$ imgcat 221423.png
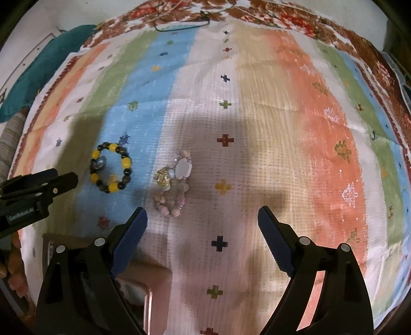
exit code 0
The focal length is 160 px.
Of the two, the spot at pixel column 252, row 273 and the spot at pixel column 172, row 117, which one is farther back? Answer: spot at pixel column 172, row 117
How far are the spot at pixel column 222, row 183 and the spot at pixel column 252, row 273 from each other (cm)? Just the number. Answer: 10.0
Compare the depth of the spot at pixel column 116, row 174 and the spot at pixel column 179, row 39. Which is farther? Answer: spot at pixel column 179, row 39
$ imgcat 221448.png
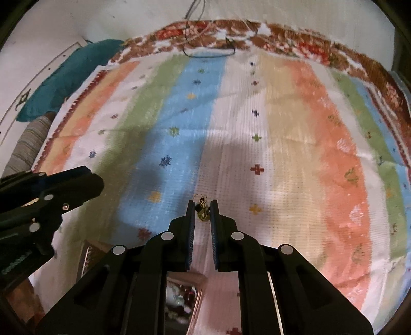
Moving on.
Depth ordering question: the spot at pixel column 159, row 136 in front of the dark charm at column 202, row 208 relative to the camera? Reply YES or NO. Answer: NO
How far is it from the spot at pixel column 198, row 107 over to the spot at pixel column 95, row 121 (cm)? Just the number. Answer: 28.5
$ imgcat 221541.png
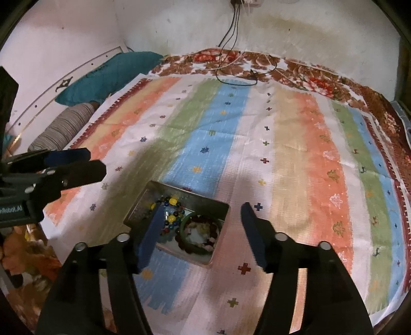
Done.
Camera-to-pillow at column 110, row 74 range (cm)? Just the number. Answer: 63.1
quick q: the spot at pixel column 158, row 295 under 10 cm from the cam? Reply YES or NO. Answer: NO
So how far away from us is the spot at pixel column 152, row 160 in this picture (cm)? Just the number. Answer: 36.3
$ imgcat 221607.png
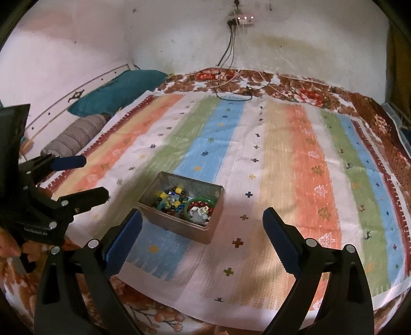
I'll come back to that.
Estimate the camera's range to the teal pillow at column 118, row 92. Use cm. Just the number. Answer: 75.5
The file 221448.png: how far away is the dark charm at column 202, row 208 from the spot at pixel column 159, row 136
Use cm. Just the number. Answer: 19.1
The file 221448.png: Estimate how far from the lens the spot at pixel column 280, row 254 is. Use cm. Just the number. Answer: 6.2
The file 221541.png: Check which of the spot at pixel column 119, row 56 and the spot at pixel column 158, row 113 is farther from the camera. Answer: spot at pixel column 119, row 56
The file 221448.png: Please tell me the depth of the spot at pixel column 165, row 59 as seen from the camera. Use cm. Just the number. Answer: 45.4
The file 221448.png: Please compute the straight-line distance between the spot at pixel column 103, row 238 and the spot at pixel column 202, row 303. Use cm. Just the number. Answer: 16.9
